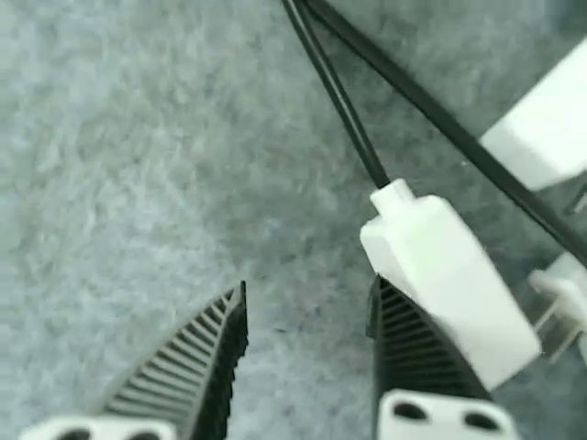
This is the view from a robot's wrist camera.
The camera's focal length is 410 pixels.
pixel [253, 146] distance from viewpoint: 13 cm
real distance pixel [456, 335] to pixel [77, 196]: 12 cm
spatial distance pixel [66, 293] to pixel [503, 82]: 15 cm
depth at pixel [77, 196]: 13 cm
